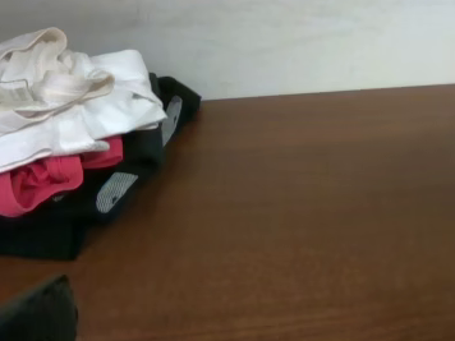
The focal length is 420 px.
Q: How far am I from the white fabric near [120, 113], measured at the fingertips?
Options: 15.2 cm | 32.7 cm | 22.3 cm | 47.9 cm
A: 32.7 cm
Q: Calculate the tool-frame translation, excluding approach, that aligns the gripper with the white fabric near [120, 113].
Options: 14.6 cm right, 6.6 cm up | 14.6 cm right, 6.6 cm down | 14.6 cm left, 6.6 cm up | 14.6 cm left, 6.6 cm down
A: 14.6 cm left, 6.6 cm down
